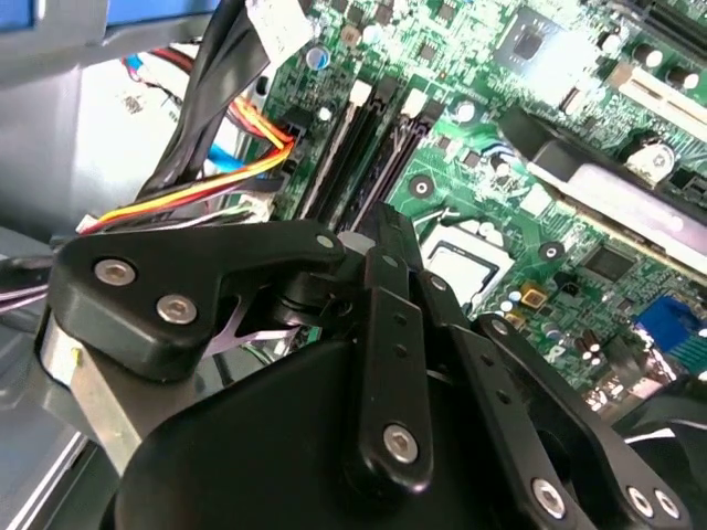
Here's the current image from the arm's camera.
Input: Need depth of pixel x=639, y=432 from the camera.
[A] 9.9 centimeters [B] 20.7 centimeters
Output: [B]
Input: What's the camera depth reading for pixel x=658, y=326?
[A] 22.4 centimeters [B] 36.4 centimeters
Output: [A]
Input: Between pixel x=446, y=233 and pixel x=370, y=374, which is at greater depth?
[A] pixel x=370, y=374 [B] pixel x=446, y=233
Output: [B]
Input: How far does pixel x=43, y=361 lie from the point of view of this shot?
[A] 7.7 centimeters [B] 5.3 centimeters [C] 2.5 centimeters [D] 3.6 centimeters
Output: [A]
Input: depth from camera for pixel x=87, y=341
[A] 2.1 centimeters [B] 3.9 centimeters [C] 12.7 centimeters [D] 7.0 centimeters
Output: [D]
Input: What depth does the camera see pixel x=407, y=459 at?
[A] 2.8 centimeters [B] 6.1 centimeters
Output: [B]
